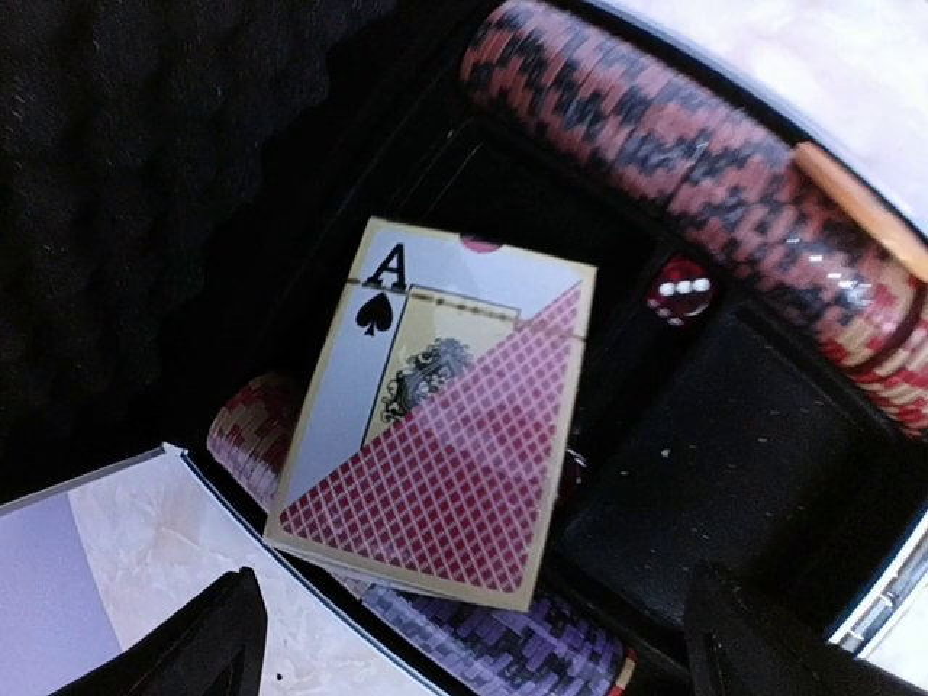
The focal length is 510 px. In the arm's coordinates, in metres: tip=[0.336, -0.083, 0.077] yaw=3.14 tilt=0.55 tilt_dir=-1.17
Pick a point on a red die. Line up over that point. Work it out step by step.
Red die: pixel (680, 295)
Spot straight below the gripper: (488, 571)
Gap right in the picture ≈ 0.049 m
Gap up in the picture ≈ 0.066 m
Picture right, in the arm's axes = (cos(yaw), sin(yaw)) = (cos(3.14), sin(3.14)) = (-1.000, 0.002)
Picture up, in the arm's axes = (-sin(yaw), cos(yaw)) = (-0.002, -1.000)
Move = gap right × picture right + gap up × picture up = 0.049 × (-1.000, 0.002) + 0.066 × (-0.002, -1.000) = (-0.049, -0.066) m
Goal = tip + move = (0.336, -0.083) + (-0.049, -0.066) = (0.287, -0.149) m
Length of the move = √((-0.049)² + (-0.066)²) = 0.082 m
Lined up before moving (within 0.02 m)? 0.082 ≥ 0.02, so no
